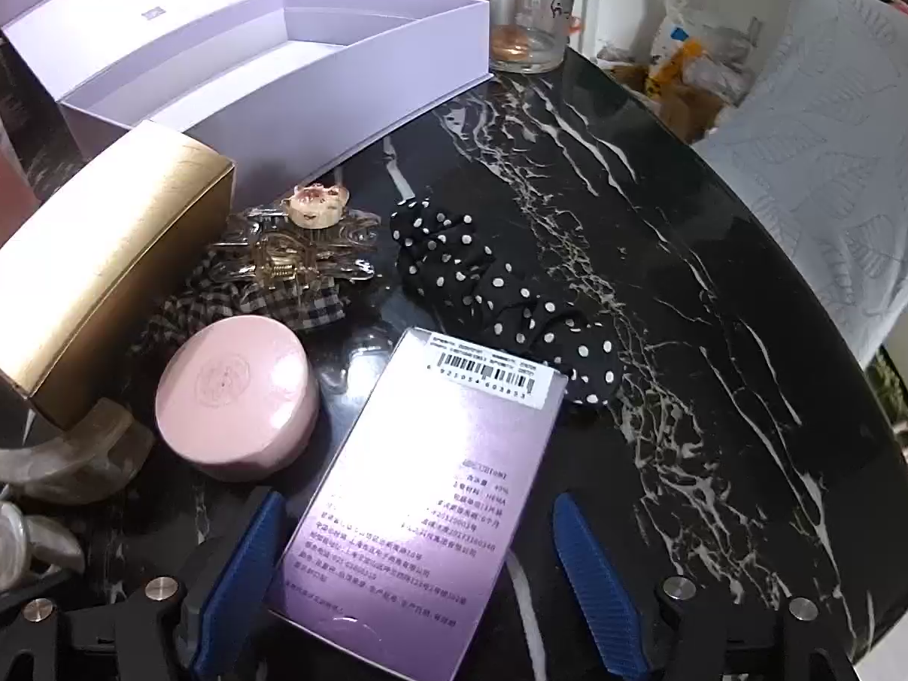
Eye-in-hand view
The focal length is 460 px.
Q: How wide do my fingers need to spread to hold the lilac box at x=394, y=557?
A: Best guess: 5 cm.
Q: Which is the more faraway one, the lilac box at x=394, y=557 or the black polka-dot scrunchie?
A: Looks like the black polka-dot scrunchie.
